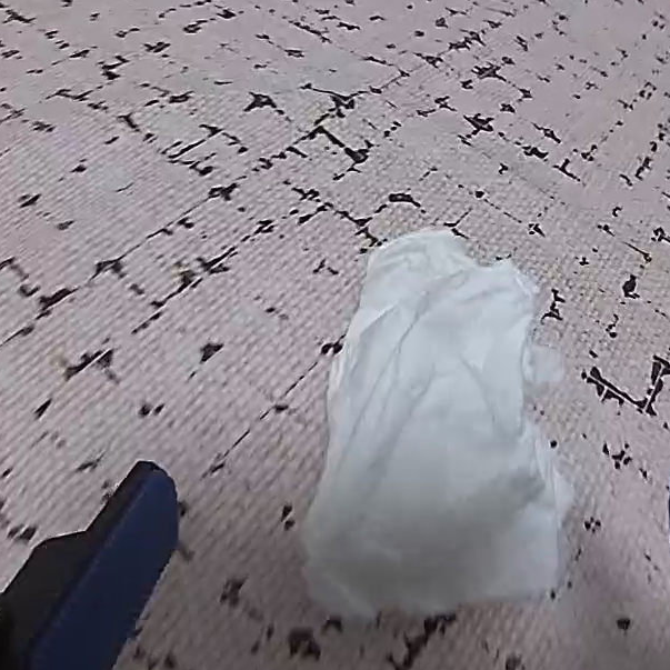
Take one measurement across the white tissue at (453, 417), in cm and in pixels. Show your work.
Physical span ~ 7.4 cm
Endpoints: (418, 613), (482, 265)
Span in pixels = sqrt((482 - 418)**2 + (613 - 265)**2) = 354 px
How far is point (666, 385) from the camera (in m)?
0.202
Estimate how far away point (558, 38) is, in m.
0.356
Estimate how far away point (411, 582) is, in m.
0.125
